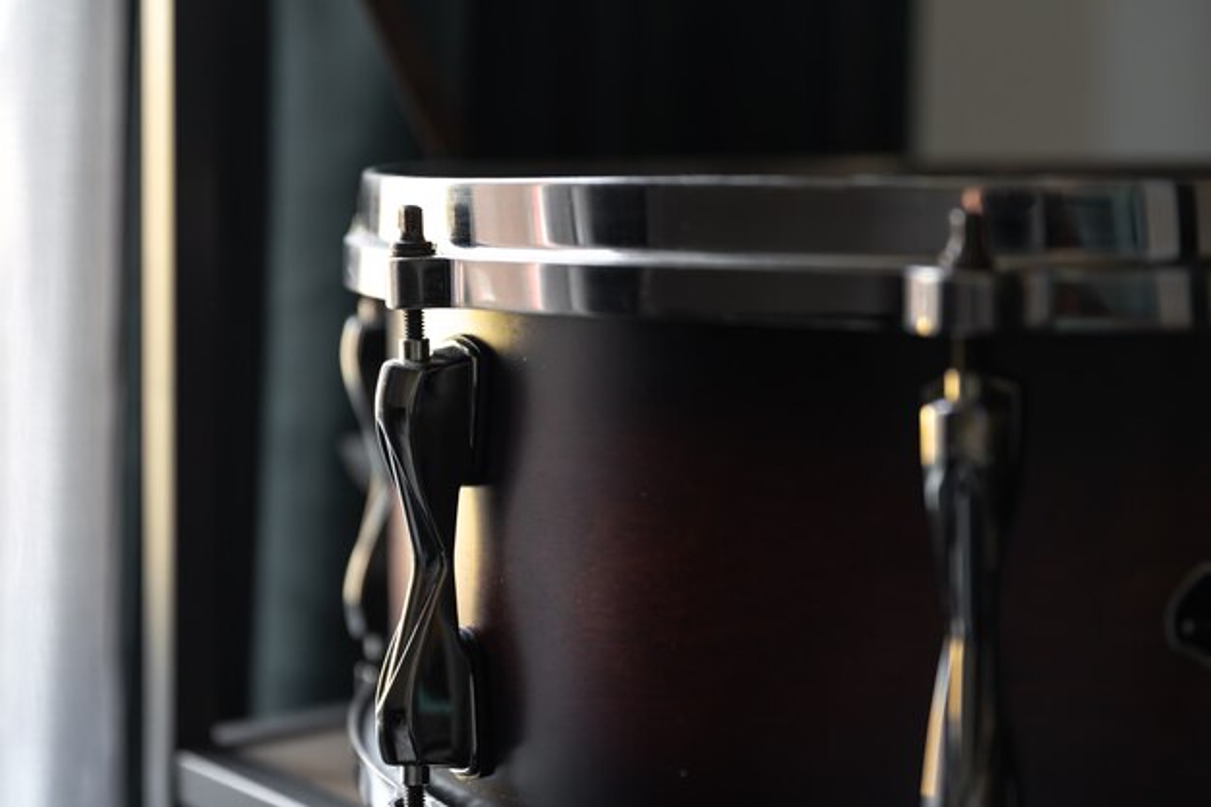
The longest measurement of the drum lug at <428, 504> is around 130 millimeters.
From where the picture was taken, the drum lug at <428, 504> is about 628 millimeters away.
